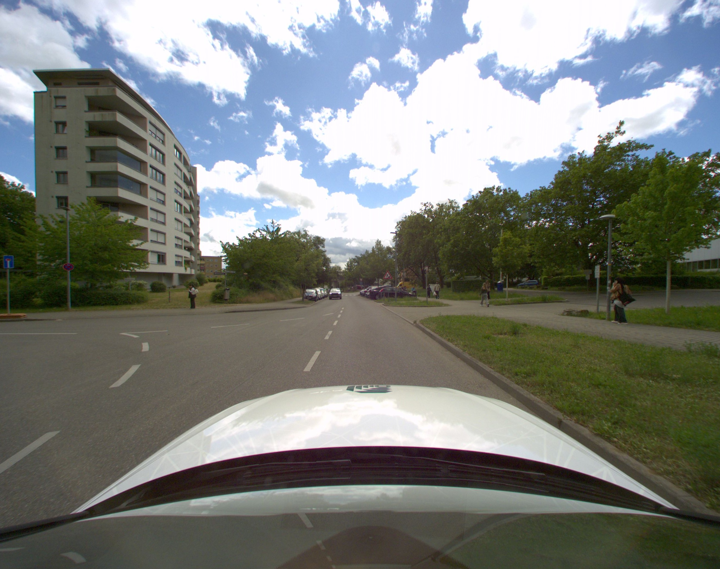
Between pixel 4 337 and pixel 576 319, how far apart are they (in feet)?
66.4

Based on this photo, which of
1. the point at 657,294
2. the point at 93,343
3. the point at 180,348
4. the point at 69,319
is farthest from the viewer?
the point at 657,294

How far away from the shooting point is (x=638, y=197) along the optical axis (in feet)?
37.4

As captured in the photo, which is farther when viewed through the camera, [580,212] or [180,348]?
[580,212]

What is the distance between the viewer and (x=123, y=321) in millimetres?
13131

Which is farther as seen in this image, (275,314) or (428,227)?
(428,227)

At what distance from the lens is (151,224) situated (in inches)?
1376

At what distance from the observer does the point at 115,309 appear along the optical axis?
55.2 ft

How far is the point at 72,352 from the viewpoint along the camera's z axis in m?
6.84

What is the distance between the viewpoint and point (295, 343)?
7.25m

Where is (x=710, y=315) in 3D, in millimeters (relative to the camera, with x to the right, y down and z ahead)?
(12413, 1145, 9681)

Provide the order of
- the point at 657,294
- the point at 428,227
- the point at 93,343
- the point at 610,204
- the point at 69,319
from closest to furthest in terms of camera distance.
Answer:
1. the point at 93,343
2. the point at 69,319
3. the point at 657,294
4. the point at 610,204
5. the point at 428,227

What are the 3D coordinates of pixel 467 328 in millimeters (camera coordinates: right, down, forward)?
(3227, 1416, 8502)

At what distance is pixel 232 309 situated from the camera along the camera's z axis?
18.2 meters

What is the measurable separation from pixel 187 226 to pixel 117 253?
3286cm

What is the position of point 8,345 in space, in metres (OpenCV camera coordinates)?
(-10.19, 1.77, 7.69)

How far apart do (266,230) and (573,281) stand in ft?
128

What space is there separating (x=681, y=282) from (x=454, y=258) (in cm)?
2110

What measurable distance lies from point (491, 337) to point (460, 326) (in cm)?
158

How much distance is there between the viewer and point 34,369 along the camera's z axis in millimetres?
5302

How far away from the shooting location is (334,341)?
748 centimetres

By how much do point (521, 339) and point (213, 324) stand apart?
11.7 m

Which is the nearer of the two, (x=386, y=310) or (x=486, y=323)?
(x=486, y=323)
